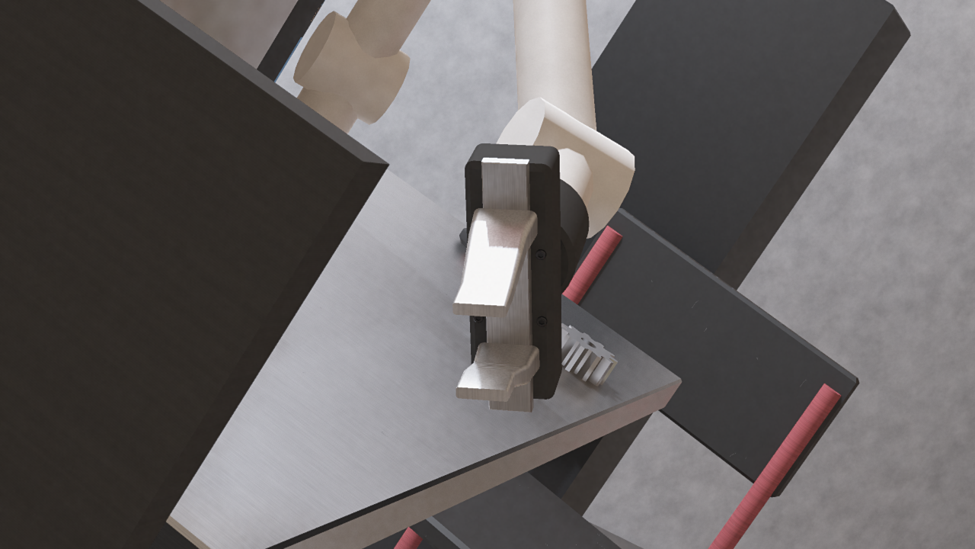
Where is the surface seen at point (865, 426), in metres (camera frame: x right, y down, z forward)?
(0.919, 0.369, 4.211)

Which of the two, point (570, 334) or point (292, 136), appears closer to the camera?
point (292, 136)

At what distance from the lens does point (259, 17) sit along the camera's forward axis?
1248mm

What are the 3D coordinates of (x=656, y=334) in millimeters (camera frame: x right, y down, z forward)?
(235, 83, 2415)

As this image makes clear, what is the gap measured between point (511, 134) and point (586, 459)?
5.448 feet

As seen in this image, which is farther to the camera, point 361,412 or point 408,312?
point 408,312

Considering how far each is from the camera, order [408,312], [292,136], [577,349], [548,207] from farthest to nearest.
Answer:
[577,349] → [408,312] → [548,207] → [292,136]

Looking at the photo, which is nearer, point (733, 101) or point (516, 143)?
point (516, 143)

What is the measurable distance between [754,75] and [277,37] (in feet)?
4.09

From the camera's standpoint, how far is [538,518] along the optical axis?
2338 mm

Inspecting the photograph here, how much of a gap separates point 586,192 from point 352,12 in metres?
0.34

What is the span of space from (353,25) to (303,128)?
2.333 ft

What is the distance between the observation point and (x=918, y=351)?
4.17 metres

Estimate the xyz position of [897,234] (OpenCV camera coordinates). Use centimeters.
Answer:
(95.6, -9.3, 403.9)

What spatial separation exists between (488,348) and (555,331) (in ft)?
0.11

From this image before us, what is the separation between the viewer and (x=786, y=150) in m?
2.46

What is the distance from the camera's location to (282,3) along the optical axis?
1267mm

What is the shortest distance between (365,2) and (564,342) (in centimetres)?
27.4

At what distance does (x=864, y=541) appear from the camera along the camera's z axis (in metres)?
4.33

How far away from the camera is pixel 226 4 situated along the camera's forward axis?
3.903 ft

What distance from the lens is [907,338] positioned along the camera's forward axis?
414.8 centimetres

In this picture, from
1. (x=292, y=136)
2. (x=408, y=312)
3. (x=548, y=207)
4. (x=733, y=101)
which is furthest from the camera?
(x=733, y=101)

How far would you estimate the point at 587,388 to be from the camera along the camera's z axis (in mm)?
1208
